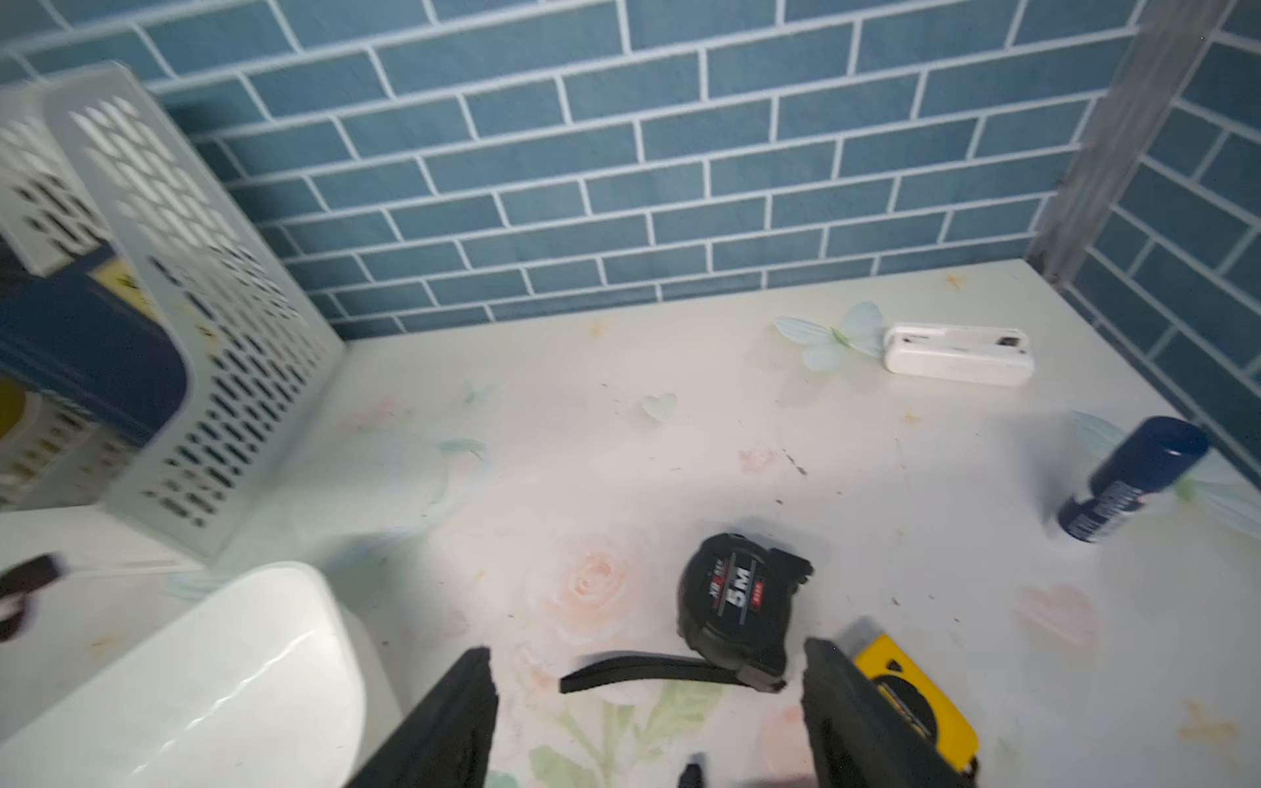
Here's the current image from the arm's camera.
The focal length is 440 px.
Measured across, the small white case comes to 44 millimetres.
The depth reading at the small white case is 363 millimetres.
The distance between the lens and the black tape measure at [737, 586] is 259 millimetres.
